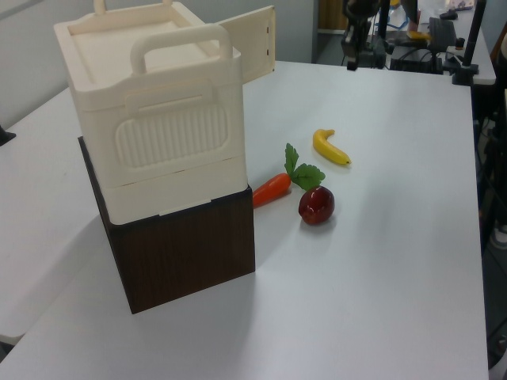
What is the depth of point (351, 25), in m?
1.012
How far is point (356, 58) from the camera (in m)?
1.082
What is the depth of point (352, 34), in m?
1.017
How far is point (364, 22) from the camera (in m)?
1.040
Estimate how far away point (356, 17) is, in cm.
99.8
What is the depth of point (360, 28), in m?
1.027
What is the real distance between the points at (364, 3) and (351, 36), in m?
0.069
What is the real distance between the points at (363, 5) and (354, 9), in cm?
1.9
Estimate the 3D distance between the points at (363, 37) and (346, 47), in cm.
6.1
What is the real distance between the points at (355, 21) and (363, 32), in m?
0.036
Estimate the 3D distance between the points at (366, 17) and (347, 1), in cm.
5.1
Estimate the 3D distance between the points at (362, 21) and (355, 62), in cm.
9.3
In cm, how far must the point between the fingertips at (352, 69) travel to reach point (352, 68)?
1.7
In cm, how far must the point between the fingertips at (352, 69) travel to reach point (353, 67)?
1.9
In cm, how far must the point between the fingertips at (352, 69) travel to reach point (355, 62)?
2.4
